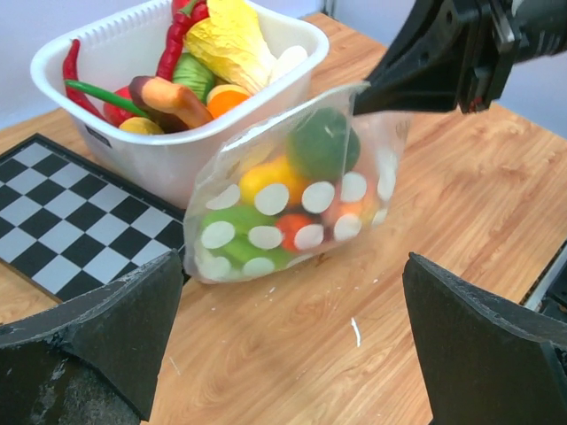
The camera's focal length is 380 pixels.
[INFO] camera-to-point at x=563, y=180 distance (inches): 23.1
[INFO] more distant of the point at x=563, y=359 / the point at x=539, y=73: point at x=539, y=73
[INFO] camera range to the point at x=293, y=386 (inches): 15.1
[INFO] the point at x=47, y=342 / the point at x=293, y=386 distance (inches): 13.9
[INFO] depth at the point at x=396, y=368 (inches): 15.6
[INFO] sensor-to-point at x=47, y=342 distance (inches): 2.7
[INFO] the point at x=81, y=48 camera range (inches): 20.3
